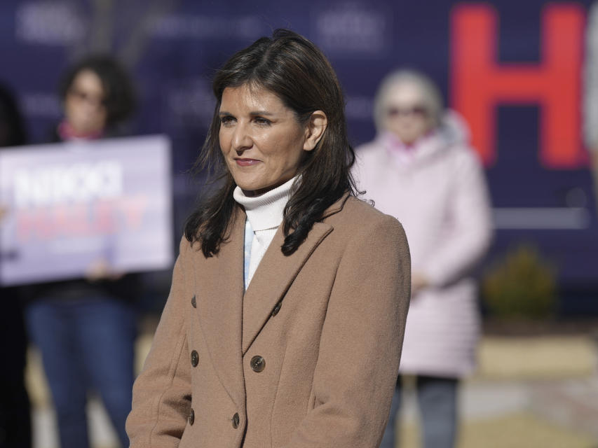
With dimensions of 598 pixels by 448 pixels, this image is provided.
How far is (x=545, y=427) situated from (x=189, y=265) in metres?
9.62

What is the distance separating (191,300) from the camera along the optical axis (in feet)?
15.7

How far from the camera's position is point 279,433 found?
14.4ft

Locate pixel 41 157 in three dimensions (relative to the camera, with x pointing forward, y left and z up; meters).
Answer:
(9.58, 1.17, 0.30)

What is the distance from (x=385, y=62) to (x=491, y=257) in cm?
197

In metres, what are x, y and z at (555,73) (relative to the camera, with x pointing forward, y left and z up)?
(18.68, -2.26, 1.33)

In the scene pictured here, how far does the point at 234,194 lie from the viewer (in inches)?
186

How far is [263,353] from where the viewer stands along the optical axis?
4.45 m

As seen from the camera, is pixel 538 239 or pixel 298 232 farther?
pixel 538 239

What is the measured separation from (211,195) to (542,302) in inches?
525

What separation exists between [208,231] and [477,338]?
17.1 ft

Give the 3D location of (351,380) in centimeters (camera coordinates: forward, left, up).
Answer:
(422, -10, -31)

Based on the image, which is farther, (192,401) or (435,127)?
(435,127)

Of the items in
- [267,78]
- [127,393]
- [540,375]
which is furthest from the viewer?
[540,375]

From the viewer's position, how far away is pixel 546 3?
18789 mm

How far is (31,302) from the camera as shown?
934 cm

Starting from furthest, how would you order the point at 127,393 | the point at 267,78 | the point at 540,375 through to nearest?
the point at 540,375 > the point at 127,393 > the point at 267,78

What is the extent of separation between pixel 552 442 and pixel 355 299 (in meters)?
9.18

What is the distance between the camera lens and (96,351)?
9036mm

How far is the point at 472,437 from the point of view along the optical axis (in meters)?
13.7

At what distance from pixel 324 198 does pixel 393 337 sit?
1.31ft

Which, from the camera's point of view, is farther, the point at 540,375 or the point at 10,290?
the point at 540,375

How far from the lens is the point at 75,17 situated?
725 inches
